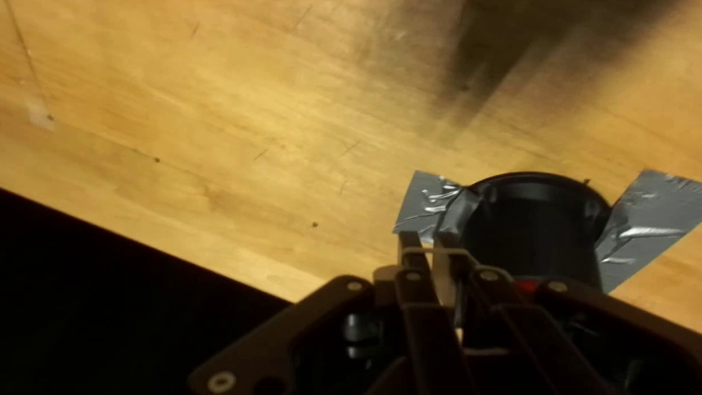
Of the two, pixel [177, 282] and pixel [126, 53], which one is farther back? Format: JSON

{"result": "pixel [177, 282]"}

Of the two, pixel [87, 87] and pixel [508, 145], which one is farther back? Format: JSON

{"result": "pixel [87, 87]"}

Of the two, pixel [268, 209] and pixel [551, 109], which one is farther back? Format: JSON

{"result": "pixel [268, 209]"}

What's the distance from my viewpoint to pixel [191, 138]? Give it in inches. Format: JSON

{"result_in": 11.8}

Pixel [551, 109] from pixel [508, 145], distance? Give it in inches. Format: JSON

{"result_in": 1.2}

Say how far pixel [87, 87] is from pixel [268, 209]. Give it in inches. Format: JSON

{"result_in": 6.0}

